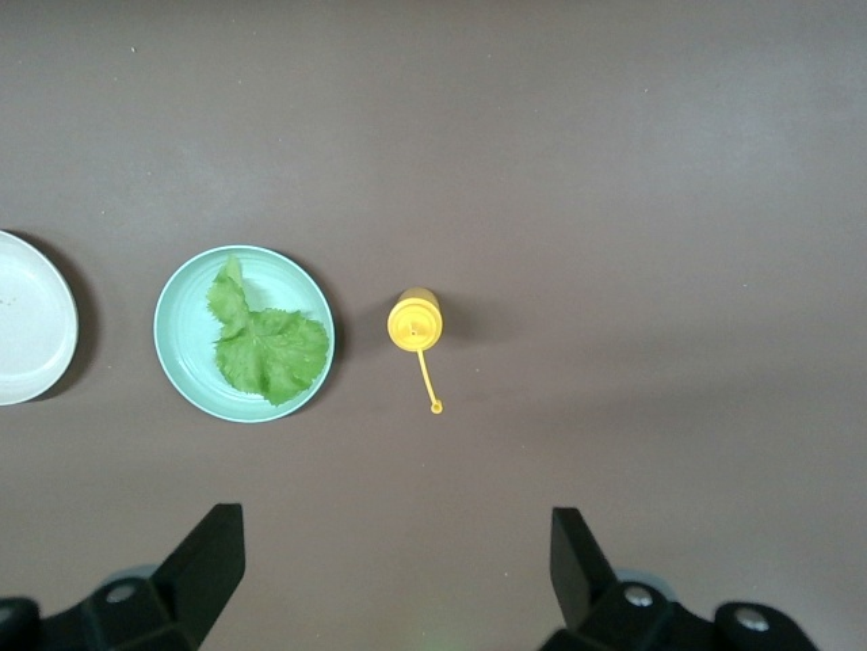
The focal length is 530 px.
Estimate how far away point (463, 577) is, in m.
0.657
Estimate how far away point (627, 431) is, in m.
0.624
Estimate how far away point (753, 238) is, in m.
0.585
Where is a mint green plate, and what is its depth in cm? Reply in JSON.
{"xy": [183, 341], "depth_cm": 59.1}
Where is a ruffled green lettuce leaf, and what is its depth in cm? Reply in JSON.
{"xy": [271, 346], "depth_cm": 58.6}
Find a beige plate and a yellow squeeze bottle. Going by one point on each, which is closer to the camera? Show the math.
Beige plate: pixel (20, 320), depth ≈ 57.7 cm
Yellow squeeze bottle: pixel (415, 320), depth ≈ 44.7 cm
Comparison: 44.7 < 57.7
Answer: yellow squeeze bottle
